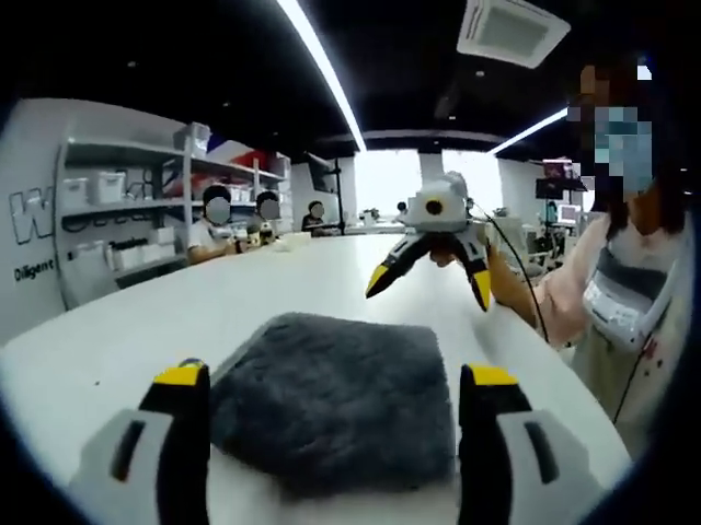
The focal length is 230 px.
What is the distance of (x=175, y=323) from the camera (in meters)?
0.352

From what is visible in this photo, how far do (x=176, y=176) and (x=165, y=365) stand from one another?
314.7cm

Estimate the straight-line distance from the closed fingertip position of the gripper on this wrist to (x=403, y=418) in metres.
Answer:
0.059

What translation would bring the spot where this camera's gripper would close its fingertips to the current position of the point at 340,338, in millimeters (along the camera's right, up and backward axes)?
(-1, -19, -75)

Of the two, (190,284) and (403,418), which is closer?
(403,418)

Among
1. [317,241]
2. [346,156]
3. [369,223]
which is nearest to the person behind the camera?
[317,241]

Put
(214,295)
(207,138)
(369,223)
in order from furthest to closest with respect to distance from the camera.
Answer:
(369,223), (207,138), (214,295)

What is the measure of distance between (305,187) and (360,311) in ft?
19.197

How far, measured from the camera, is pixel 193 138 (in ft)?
6.463

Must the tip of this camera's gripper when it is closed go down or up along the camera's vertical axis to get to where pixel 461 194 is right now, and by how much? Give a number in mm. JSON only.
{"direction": "up", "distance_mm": 148}

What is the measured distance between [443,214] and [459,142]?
6.075 metres

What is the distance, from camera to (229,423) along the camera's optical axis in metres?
0.110

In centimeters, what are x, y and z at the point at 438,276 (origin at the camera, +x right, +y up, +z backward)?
(25.8, -4.0, -58.9)

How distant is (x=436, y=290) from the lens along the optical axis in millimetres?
479

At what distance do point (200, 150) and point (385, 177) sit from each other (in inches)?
177.60

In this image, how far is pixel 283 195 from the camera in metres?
5.188

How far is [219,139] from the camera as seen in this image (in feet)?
10.836

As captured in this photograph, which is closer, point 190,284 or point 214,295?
point 214,295

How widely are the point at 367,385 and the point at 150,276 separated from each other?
278.0cm

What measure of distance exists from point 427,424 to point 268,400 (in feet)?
0.333

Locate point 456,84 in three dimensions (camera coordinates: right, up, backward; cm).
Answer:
(166.6, 262.8, -233.8)

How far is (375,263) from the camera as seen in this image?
79.4 centimetres

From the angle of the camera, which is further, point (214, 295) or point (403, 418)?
point (214, 295)

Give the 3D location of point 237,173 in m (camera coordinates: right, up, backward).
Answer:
(-1.773, 1.466, -3.323)

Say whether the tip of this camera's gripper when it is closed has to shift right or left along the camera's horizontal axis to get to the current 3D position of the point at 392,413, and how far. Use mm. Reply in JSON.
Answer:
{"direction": "right", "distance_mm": 32}

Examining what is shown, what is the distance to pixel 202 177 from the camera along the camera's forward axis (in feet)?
9.386

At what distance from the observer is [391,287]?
0.528 meters
